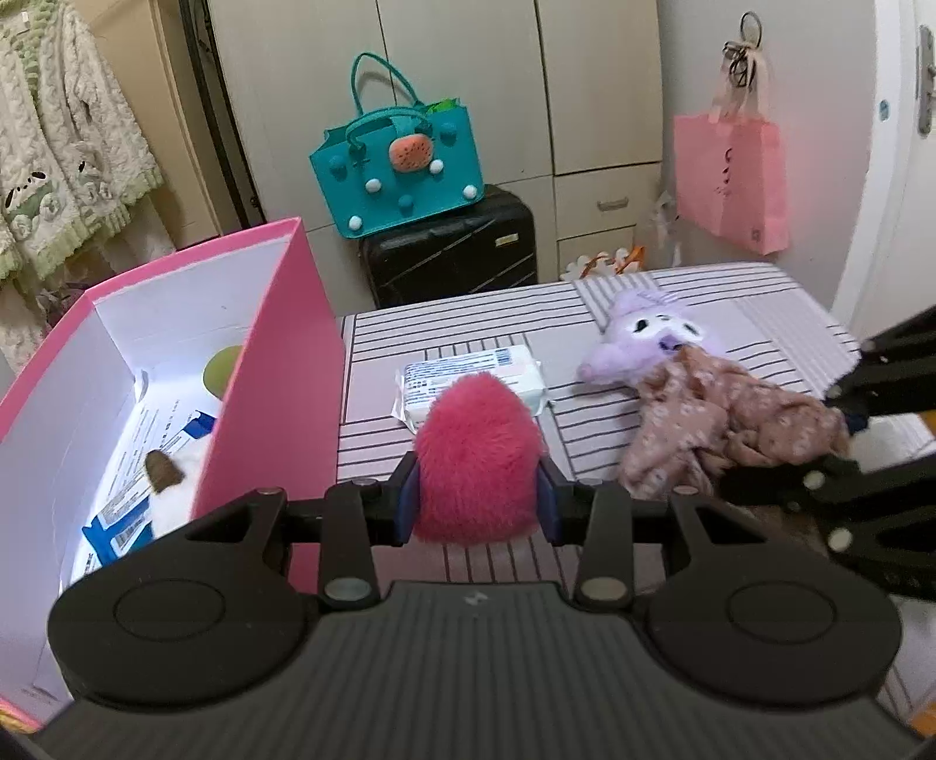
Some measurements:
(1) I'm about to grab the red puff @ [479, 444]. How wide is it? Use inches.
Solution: It measures about 1.6in.
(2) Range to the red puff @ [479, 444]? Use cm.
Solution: It's about 13.8cm away.
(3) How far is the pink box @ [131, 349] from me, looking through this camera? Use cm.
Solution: Roughly 27.4cm from the viewpoint.
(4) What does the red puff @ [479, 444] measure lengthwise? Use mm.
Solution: Roughly 59mm.
